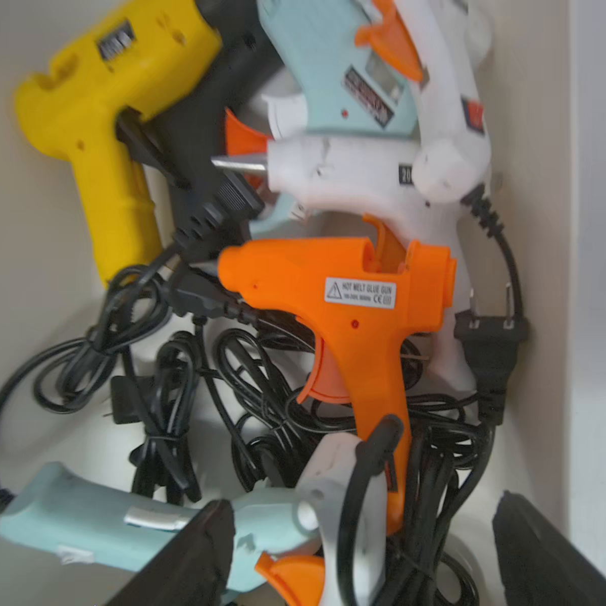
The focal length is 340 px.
Q1. With pixel x growing to the right, is the x of the orange gun near (318, 279) minus the x of the yellow gun near (137, 64) negative or positive?
1: positive 2: negative
A1. 1: positive

Q2. Reading the image from left to right, which do you come to first, the yellow gun near (137, 64) or the orange gun near (318, 279)?
1: the yellow gun 2: the orange gun
A2. 1: the yellow gun

